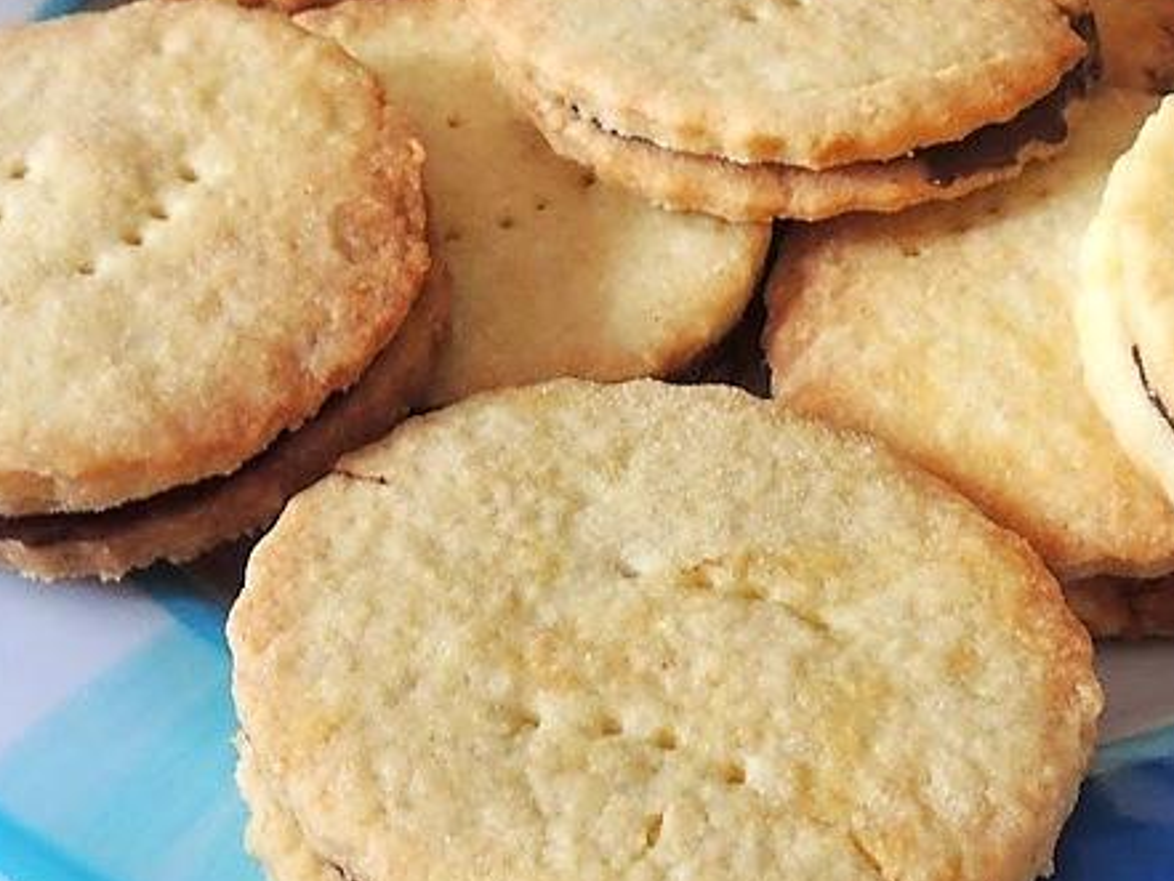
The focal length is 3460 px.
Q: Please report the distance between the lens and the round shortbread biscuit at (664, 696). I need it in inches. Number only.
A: 12.9
